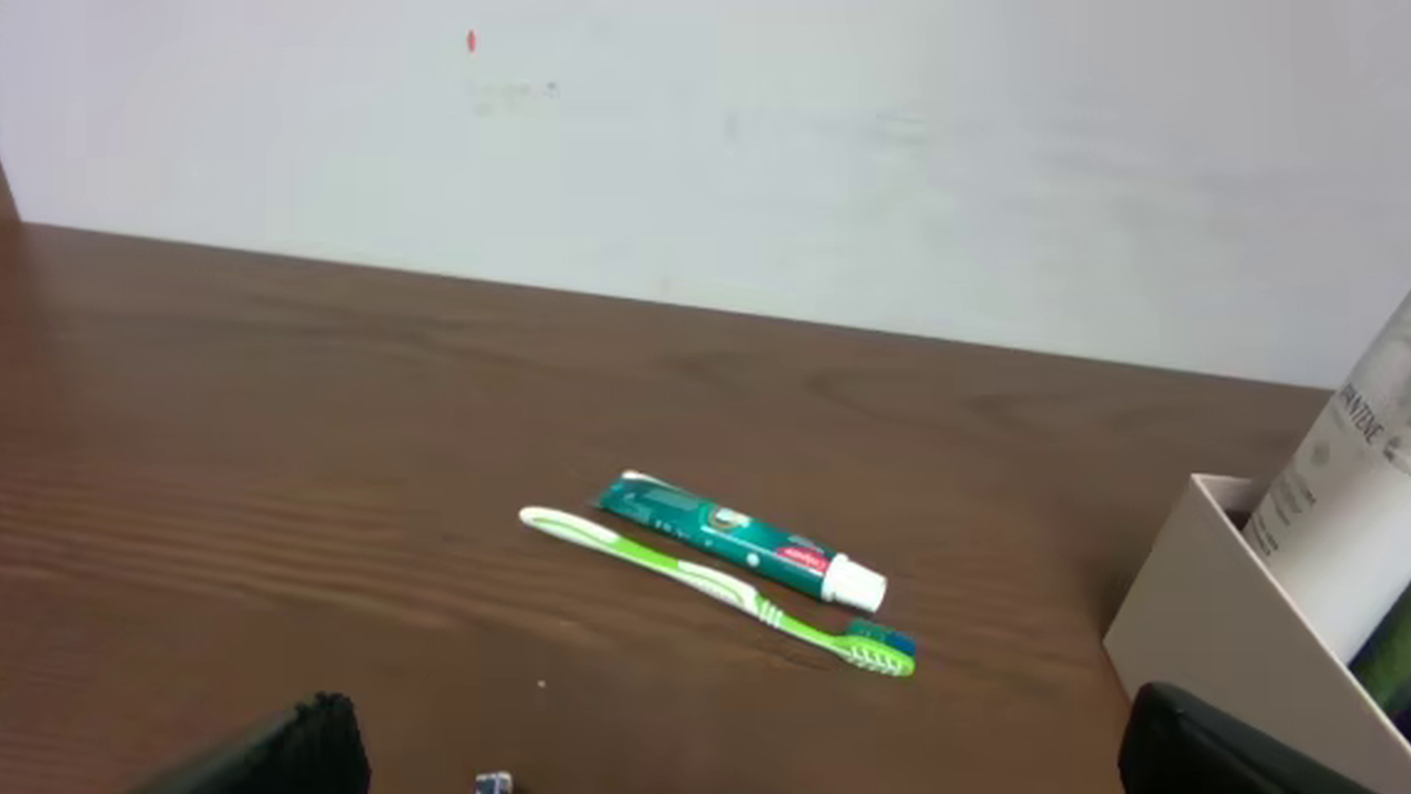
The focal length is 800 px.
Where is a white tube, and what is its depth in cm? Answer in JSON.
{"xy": [1399, 452], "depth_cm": 22.5}
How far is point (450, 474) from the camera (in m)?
0.40
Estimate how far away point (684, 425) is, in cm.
46.9
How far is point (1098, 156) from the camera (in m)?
0.54
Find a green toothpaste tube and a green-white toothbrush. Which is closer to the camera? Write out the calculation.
Green toothpaste tube: at (758, 546), depth ≈ 35.6 cm
Green-white toothbrush: at (874, 649), depth ≈ 32.3 cm
Compare the depths: 32.3 < 35.6
Closer: green-white toothbrush
